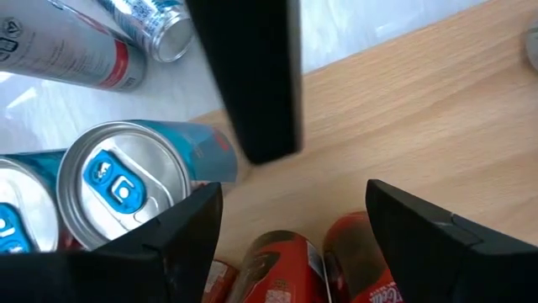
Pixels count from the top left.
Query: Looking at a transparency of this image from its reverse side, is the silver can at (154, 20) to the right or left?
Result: Right.
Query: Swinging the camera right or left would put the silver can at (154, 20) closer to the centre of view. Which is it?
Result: Left.
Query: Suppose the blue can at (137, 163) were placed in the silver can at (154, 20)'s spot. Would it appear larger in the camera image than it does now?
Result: No.
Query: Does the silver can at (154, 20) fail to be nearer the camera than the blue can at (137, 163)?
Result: Yes.
